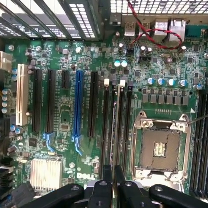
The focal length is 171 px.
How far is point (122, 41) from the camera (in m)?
0.23
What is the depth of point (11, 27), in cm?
20.6
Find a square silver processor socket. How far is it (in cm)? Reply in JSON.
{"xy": [160, 147], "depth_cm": 23.3}
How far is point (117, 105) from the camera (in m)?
0.23
